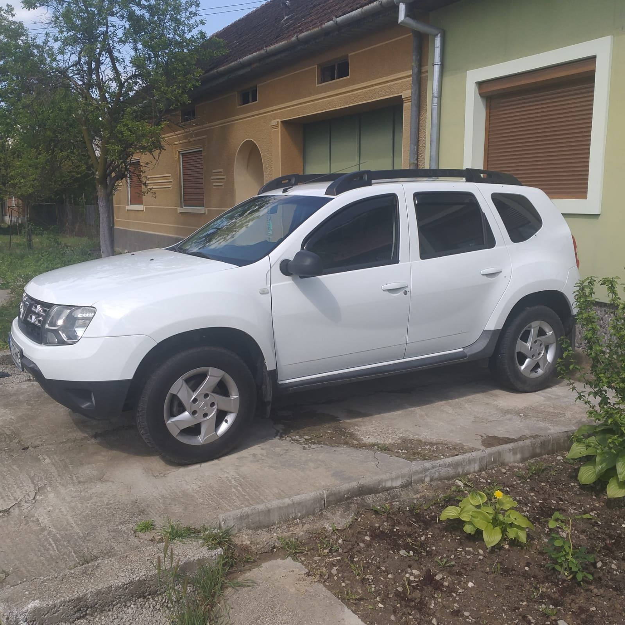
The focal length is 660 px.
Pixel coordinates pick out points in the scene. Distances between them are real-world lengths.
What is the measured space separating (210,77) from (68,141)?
3145mm

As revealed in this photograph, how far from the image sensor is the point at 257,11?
16.7 meters

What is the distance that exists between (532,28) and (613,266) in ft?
9.57

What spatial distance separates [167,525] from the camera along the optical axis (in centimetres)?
349

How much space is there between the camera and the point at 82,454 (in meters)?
4.51

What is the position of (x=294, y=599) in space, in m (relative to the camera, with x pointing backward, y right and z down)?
(-2.92, -0.08, 1.26)

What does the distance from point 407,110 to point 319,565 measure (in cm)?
752

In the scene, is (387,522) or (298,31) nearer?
(387,522)

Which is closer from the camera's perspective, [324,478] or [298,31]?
[324,478]

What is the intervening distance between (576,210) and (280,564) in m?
5.59

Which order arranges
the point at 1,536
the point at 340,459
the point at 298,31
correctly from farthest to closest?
the point at 298,31 > the point at 340,459 > the point at 1,536

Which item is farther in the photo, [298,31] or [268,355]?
[298,31]

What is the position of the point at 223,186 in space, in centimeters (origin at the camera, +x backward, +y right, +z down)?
(-1423, -191, -270)

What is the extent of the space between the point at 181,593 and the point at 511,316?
12.2 feet

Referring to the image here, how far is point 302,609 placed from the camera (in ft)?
9.34

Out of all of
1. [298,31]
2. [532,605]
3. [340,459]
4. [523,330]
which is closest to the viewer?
[532,605]

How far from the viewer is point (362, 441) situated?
4688 millimetres

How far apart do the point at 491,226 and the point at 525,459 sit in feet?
6.65

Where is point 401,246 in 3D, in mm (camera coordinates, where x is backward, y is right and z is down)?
(-4977, 670, -499)

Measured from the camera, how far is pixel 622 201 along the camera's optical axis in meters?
6.77

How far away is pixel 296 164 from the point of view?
1241 cm

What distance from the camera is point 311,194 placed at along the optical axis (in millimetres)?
5047

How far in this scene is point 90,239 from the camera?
23062 mm
